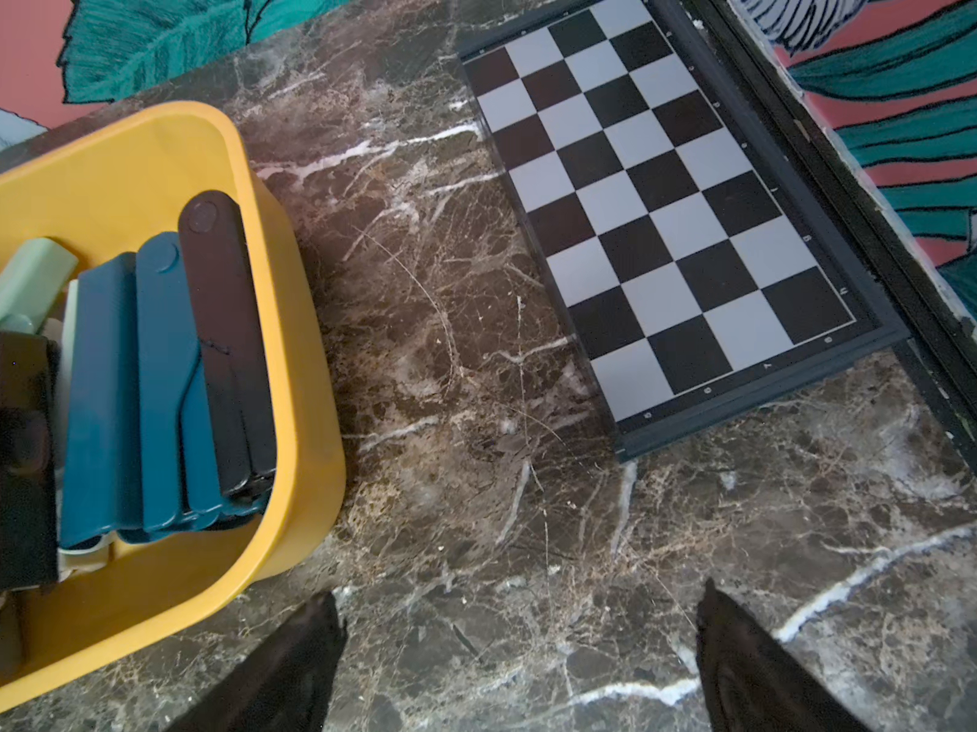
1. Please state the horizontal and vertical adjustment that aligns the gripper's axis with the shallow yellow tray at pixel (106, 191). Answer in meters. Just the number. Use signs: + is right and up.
-0.243, 0.071
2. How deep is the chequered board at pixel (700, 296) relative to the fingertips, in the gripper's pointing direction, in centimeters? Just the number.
12.3
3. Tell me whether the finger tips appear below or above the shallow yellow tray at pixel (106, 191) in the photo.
below
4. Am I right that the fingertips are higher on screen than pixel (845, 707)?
yes
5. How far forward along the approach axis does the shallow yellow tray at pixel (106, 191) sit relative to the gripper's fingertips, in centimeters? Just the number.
19.8
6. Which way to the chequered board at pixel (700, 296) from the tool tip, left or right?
right
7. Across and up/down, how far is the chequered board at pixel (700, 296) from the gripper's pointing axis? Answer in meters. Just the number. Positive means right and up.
0.085, 0.034
